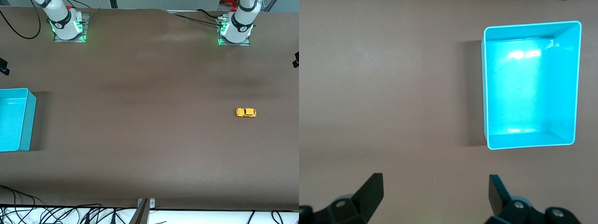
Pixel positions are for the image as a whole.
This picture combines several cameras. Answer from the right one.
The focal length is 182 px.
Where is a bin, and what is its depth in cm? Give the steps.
Position in the image: (486, 89)
Edges: (531, 24), (535, 146)
Size in the image = √((535 - 531)² + (146 - 24)²) = 122 px
Real size ≈ 32.8 cm
Distance from the camera = focal length · real size / size in the image = 182 · 32.8 / 122 = 48.9 cm
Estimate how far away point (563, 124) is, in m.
0.537
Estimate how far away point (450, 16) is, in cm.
53.5
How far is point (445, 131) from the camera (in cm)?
59.8
